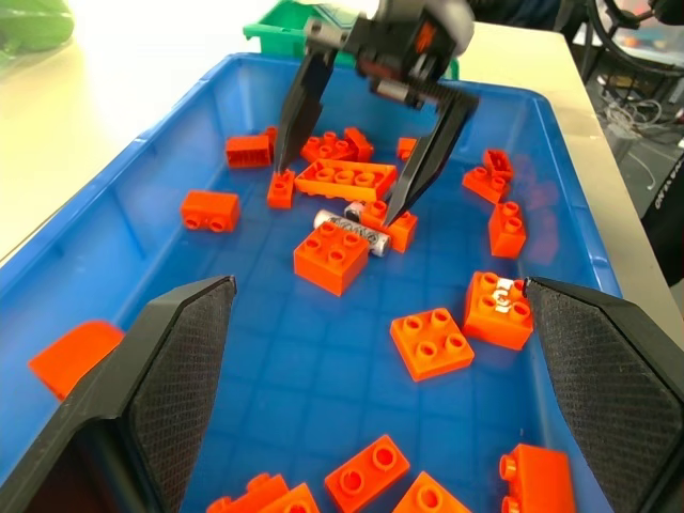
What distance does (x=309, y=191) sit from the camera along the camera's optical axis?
29.1 cm

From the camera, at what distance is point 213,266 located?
0.801 feet

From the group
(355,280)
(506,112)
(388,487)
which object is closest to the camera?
(388,487)

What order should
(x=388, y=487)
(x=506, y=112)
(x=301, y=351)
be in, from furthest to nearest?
(x=506, y=112), (x=301, y=351), (x=388, y=487)

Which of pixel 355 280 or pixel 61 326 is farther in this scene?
pixel 355 280

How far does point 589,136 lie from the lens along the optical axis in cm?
35.8

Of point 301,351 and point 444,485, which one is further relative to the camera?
point 301,351

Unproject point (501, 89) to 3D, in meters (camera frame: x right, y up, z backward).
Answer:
(0.113, 0.120, -0.296)

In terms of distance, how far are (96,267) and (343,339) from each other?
4.79 inches

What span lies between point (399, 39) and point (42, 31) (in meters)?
0.458

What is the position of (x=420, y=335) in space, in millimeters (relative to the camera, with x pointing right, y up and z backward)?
(38, -37, -205)

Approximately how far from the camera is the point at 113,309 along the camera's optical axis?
21.1 cm

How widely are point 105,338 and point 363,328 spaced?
0.388 feet

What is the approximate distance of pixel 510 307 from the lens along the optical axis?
20.5 centimetres

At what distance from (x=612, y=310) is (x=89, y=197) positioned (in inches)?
7.94

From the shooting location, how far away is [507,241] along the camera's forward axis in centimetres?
24.7

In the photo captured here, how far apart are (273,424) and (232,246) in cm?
11.4

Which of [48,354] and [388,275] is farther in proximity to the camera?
[388,275]

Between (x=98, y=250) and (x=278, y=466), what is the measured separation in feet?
0.414

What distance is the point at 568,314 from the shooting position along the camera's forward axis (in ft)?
0.271

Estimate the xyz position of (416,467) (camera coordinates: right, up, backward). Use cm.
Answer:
(3.0, -8.5, -17.1)

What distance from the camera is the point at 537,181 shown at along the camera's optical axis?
0.814 ft

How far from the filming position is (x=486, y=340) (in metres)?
0.212
